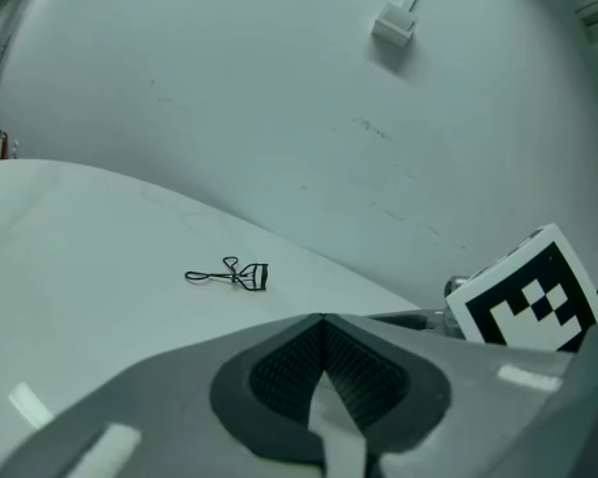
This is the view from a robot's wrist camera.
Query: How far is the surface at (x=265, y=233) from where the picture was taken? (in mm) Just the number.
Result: 438
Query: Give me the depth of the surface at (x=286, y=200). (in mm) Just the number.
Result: 430
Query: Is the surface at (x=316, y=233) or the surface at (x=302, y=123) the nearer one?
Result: surface at (x=302, y=123)
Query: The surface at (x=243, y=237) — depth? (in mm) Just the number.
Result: 372
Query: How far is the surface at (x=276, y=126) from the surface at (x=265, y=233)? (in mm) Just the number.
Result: 236
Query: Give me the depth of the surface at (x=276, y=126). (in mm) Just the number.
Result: 381
